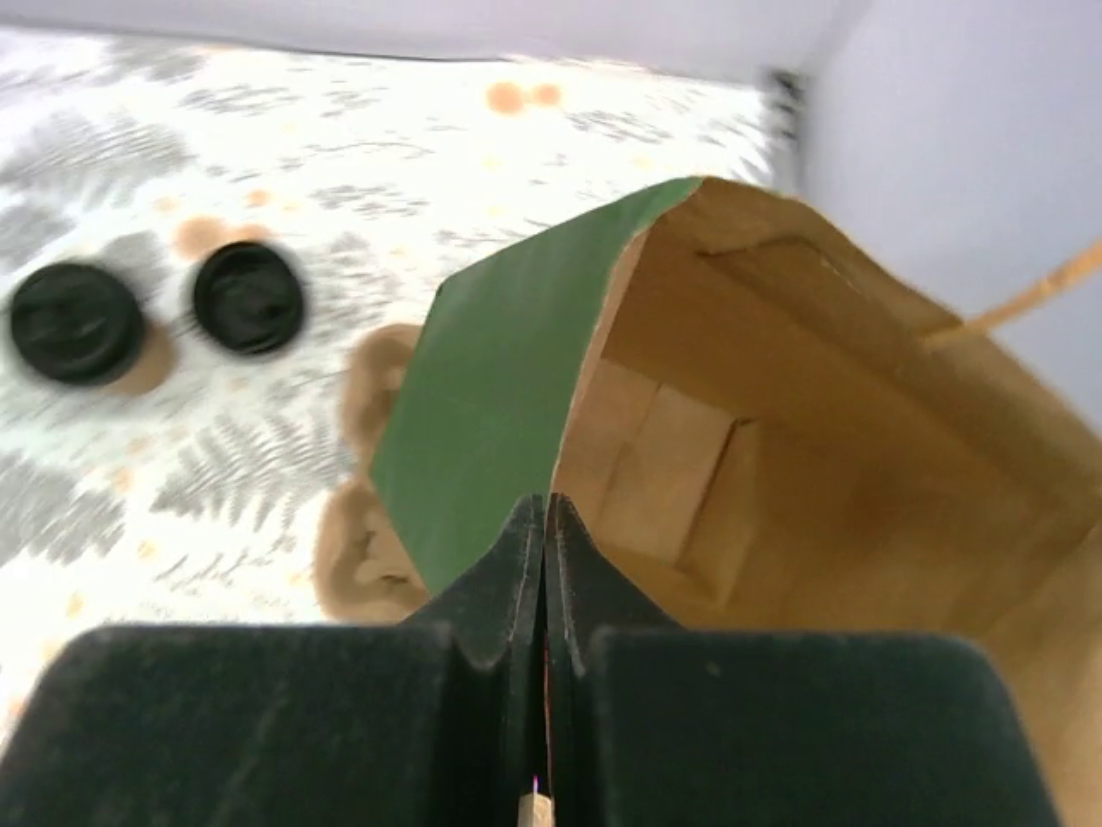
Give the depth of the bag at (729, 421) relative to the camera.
Estimated at 35.7 centimetres.

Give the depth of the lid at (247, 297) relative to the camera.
Estimated at 53.3 centimetres.

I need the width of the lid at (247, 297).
It's about 9.2 centimetres across.

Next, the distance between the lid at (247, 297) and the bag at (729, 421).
Around 39.1 centimetres, point to point.

